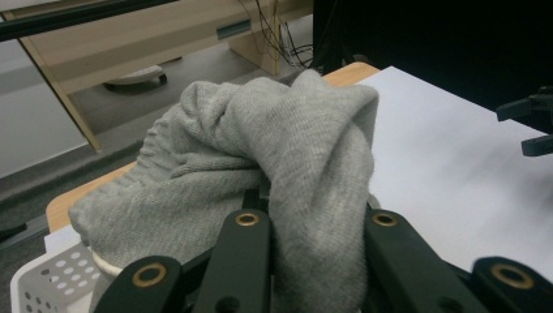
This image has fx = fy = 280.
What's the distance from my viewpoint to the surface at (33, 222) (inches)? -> 46.5 inches
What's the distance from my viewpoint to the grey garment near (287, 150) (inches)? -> 3.1 inches
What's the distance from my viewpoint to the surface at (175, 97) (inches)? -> 71.9 inches
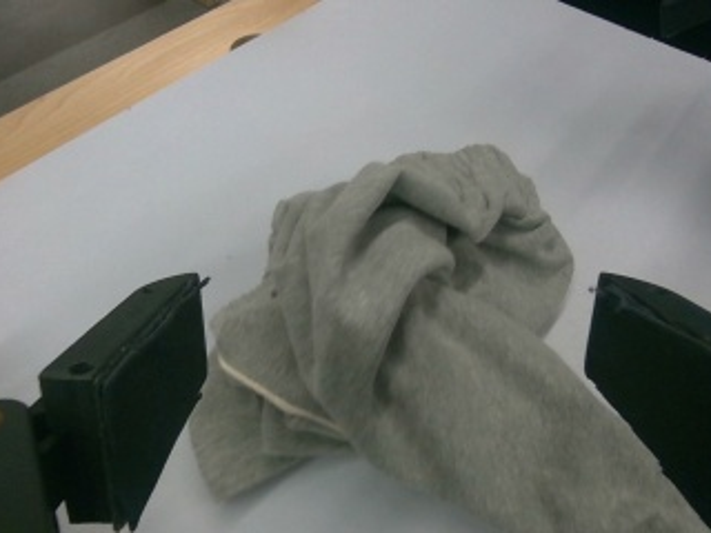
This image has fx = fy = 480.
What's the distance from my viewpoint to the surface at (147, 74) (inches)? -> 17.6 inches
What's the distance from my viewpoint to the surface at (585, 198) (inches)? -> 13.7 inches
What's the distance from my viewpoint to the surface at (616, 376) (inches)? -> 3.5 inches
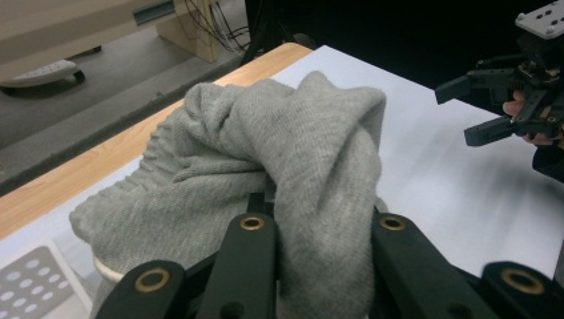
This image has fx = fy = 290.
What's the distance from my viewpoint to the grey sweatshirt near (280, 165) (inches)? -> 3.3 inches
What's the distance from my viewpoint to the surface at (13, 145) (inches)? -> 53.0 inches
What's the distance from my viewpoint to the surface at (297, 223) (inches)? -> 2.9 inches
